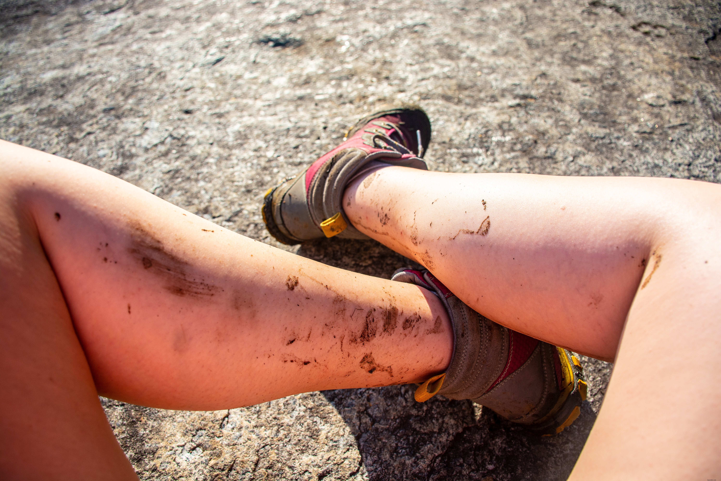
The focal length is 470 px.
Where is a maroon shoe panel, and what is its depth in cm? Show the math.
Pixel: (516, 354)
Edges: (486, 393), (527, 336)
Span in pixels = √((527 − 486)² + (393 − 336)²) = 70 px
Actual span ≈ 6.5 cm
Depth = focal length × actual span / span in pixels = 470 × 6.5 / 70 = 43.6 cm
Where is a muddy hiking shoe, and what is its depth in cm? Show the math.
Pixel: (503, 367)
Edges: (392, 277), (575, 417)
Span in pixels = √((575 − 392)² + (417 − 277)²) = 230 px
Actual span ≈ 21.7 cm
Depth = focal length × actual span / span in pixels = 470 × 21.7 / 230 = 44.3 cm
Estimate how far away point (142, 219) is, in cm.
33.7
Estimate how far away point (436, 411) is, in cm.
49.8
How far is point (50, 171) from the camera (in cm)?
32.4
